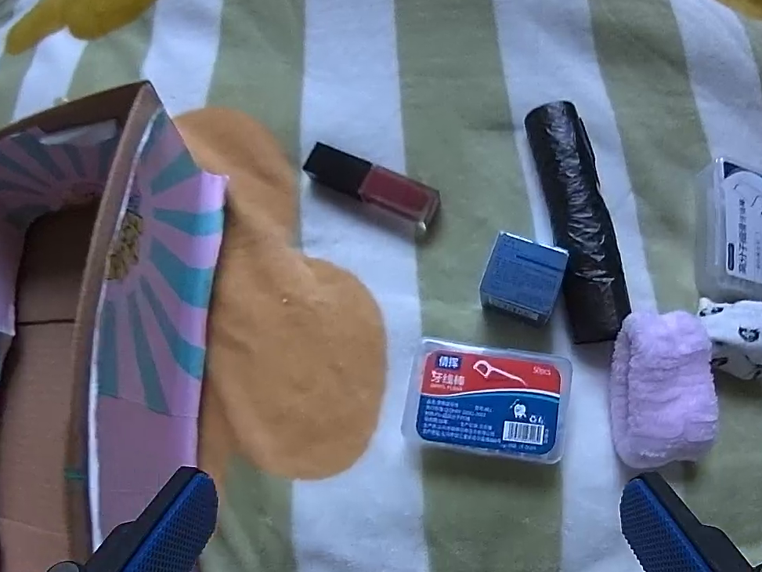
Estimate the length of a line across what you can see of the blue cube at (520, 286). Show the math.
Physical size: about 3.9 cm
Endpoints: (512, 316), (534, 242)
Size in the image = sqrt((534 - 512)^2 + (316 - 242)^2) = 77 px
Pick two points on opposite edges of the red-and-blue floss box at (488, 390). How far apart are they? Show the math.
Physical size: about 5.0 cm
Endpoints: (481, 455), (494, 349)
Size in the image = sqrt((494 - 481)^2 + (455 - 349)^2) = 107 px
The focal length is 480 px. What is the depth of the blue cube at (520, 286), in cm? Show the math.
Distance from the camera = focal length * physical size / size in the image = 480 * 3.9 / 77 = 24.3 cm
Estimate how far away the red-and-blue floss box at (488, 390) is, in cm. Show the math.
Distance from the camera = focal length * physical size / size in the image = 480 * 5.0 / 107 = 22.4 cm
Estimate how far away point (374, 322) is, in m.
0.267
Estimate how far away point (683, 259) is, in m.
0.255
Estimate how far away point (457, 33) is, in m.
0.274
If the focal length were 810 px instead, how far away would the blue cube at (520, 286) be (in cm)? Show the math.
Distance from the camera = focal length * physical size / size in the image = 810 * 3.9 / 77 = 41.0 cm
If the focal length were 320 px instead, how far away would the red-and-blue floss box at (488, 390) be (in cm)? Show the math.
Distance from the camera = focal length * physical size / size in the image = 320 * 5.0 / 107 = 15.0 cm
